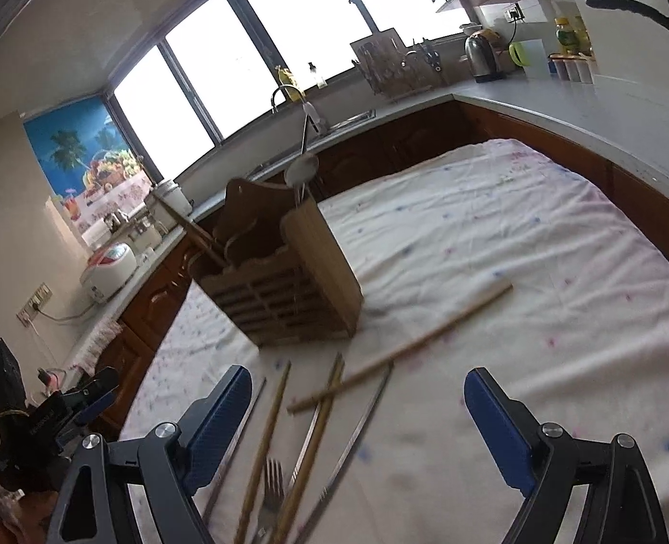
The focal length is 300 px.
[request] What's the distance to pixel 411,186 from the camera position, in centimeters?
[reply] Approximately 50.3 centimeters.
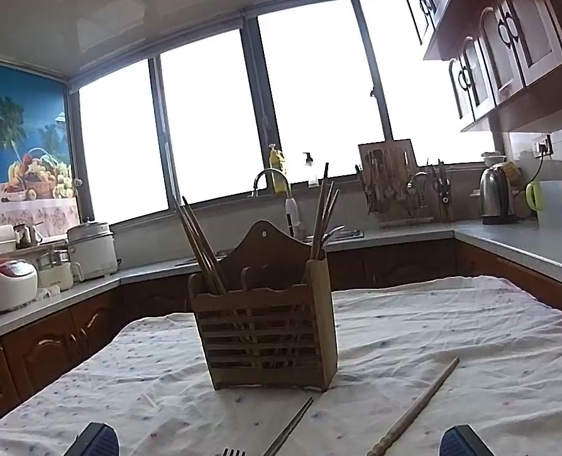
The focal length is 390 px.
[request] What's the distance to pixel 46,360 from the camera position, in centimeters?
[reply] Approximately 110.9 centimeters.
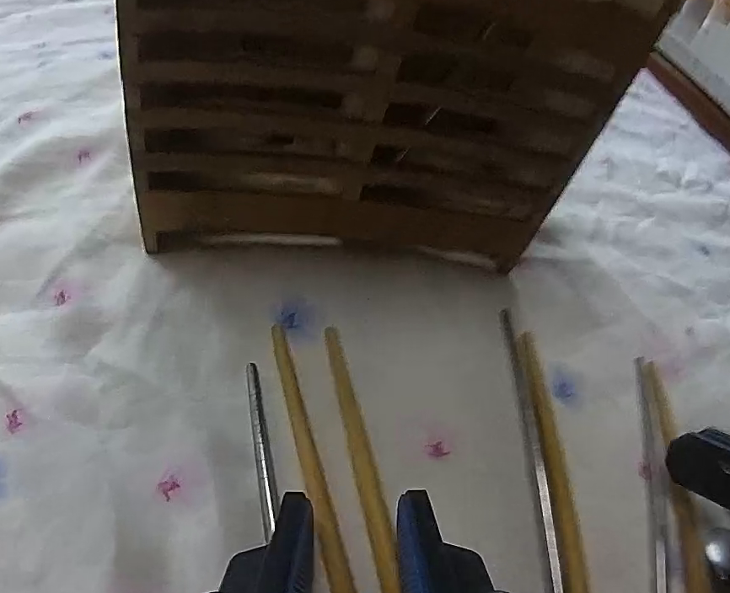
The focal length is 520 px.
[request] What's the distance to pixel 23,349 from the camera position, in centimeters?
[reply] Approximately 13.2 centimeters.
